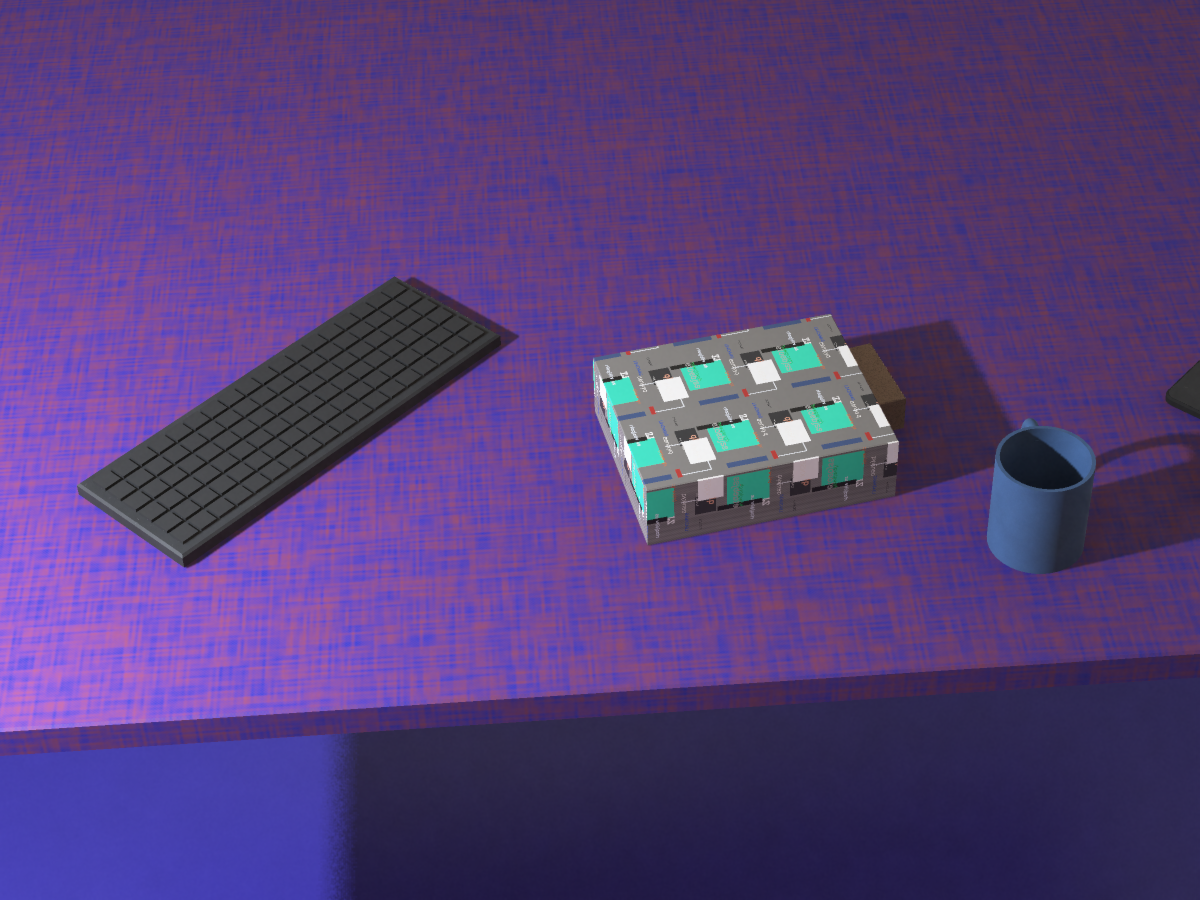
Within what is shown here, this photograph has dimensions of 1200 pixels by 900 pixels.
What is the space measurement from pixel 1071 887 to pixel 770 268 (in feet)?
2.709

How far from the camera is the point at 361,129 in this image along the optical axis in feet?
7.607

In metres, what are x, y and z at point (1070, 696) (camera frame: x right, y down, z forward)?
(0.540, 0.283, 2.748)

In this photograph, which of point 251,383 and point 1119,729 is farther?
point 1119,729

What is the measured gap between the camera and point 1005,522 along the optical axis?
1.824 metres

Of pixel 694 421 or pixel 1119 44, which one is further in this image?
pixel 1119 44

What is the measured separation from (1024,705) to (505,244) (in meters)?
0.935

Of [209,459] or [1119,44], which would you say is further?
[1119,44]

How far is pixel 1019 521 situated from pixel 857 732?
3.092 feet

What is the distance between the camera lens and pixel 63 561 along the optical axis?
1.881 m

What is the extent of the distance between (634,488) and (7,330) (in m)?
0.603

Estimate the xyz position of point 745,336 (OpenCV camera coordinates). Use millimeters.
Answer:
(120, -93, 1972)

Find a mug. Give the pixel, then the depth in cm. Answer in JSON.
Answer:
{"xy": [1037, 514], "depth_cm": 180.1}

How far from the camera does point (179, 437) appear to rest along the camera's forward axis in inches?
77.25

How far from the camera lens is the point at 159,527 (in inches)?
74.23

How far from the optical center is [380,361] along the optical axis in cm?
202.8

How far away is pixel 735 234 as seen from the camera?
2.176 metres

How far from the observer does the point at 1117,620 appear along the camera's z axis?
1.802m
